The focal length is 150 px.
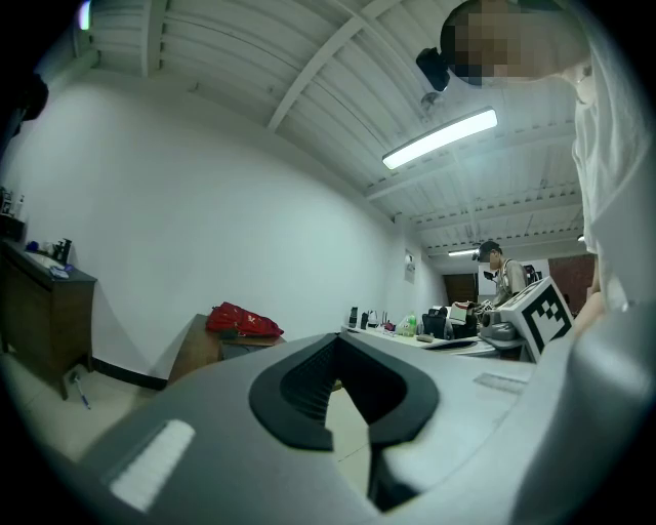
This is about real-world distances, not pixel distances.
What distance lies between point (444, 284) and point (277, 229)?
6.733 m

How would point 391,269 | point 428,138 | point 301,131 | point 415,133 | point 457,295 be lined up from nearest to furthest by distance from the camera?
point 428,138 → point 415,133 → point 301,131 → point 391,269 → point 457,295

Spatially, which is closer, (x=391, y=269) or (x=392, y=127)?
(x=392, y=127)

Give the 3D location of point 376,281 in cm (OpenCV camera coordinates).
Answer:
(72.9, 31.7, 237.7)

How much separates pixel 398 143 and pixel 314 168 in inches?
42.77

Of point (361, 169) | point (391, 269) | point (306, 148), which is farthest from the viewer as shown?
point (391, 269)

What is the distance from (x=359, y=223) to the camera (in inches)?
87.68

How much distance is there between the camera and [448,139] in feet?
3.113

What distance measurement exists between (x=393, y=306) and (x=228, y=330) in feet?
7.827

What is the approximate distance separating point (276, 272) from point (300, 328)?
624mm

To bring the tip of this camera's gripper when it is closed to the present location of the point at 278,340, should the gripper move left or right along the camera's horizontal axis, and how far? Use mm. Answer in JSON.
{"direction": "left", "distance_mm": 347}

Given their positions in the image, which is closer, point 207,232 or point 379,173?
point 207,232

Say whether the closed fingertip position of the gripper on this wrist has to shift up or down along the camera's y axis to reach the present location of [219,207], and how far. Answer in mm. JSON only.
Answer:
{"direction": "up", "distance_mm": 504}

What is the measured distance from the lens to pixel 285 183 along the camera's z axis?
1510mm

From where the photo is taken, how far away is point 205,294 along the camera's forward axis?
0.990 m

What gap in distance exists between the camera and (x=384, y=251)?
103.33 inches

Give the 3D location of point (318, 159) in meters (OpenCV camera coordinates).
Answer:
(-0.163, -1.357, 1.836)

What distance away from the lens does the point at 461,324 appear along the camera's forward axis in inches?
69.23

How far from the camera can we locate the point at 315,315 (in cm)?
160.3

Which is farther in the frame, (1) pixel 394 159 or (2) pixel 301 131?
(2) pixel 301 131

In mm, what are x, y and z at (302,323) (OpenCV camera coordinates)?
(-282, 634, 1500)

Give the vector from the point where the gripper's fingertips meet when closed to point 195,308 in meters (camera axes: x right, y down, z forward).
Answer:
(-1.034, 0.302, 0.818)

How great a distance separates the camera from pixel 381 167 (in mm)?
1951

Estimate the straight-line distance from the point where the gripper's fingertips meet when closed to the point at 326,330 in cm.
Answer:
173.2

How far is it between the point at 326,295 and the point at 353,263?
23.88 inches

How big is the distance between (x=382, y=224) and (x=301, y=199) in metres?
1.636

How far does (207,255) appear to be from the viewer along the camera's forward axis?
3.361ft
